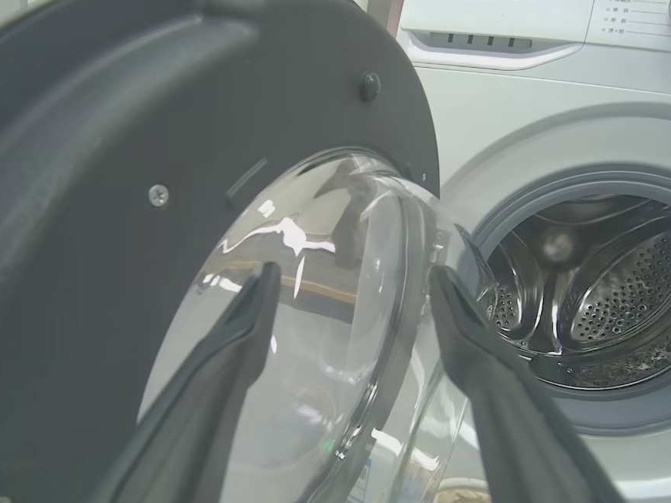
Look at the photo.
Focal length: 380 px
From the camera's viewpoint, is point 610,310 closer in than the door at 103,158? no
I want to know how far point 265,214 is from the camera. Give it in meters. 0.163 m
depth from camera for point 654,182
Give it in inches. 14.6 in
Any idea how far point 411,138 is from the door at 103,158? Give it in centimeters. 19.5 cm
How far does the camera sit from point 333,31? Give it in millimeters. 168 mm
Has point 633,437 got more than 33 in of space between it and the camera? no
